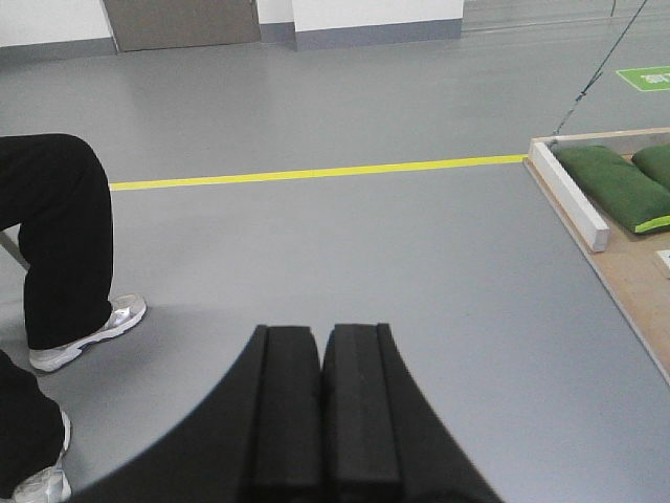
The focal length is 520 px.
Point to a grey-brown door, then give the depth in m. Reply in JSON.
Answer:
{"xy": [182, 22], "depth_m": 3.272}

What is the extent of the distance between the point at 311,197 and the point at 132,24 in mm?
2226

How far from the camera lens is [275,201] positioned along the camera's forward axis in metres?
1.80

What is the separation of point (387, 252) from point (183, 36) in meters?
2.47

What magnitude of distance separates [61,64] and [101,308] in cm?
263.5

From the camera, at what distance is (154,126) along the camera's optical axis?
2406 millimetres

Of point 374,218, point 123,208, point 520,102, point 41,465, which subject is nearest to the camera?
point 41,465

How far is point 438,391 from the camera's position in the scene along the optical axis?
1.12 meters

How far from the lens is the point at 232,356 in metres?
1.23

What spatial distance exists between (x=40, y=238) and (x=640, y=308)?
1360 mm

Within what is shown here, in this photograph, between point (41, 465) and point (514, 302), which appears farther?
point (514, 302)

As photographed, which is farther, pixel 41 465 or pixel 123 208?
pixel 123 208

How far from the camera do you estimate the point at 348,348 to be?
0.12m

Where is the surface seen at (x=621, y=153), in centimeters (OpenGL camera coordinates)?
(100.1, 25.4, -175.7)

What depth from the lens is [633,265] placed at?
1.35m

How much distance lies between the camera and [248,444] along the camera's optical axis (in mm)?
90

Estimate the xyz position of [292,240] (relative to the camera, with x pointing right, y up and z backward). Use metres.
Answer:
(-0.094, -0.035, -1.604)

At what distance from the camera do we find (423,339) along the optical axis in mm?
1243
